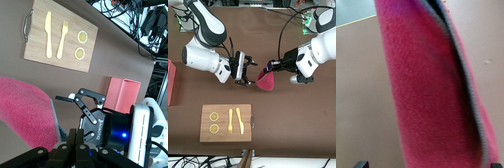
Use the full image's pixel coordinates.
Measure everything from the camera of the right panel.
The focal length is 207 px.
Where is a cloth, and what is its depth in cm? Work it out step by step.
Pixel: (433, 96)
Endpoints: (391, 88), (471, 72)
Size in pixels = √((471 - 391)² + (88 - 72)²) = 82 px
True size ≈ 6.4 cm
Depth = focal length × true size / size in pixels = 207 × 6.4 / 82 = 16.2 cm
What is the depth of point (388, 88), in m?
0.713
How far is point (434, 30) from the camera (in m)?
0.143
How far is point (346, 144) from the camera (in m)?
0.586
